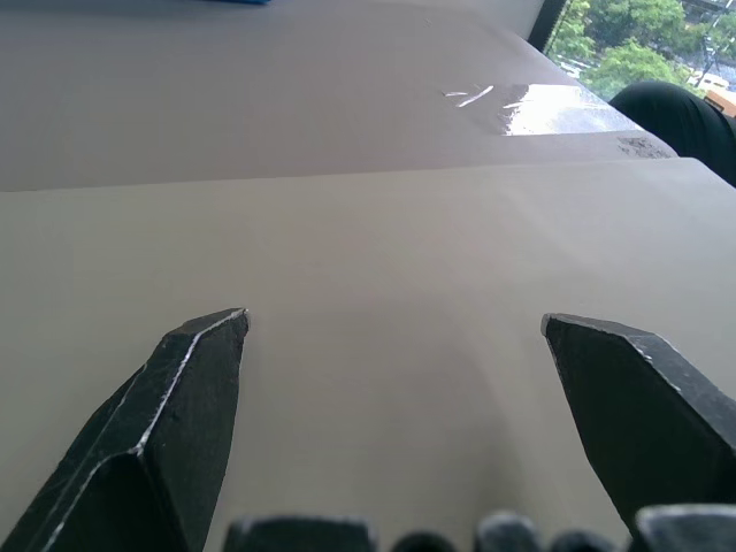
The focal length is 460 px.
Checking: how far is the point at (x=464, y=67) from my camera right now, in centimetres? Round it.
The range from the camera to the point at (x=464, y=67) is 30 cm.

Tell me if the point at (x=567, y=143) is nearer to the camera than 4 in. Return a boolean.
False

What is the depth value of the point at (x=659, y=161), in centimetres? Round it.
The point at (x=659, y=161) appears at a camera distance of 25 cm.

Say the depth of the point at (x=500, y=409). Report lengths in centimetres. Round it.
The point at (x=500, y=409) sits 11 cm from the camera.

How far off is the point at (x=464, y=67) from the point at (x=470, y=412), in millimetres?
As the crow flies, the point at (x=470, y=412) to the point at (x=464, y=67) is 259 mm.

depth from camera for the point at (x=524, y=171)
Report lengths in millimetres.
Seen from the camera, the point at (x=524, y=171) lies at a depth of 208 mm.

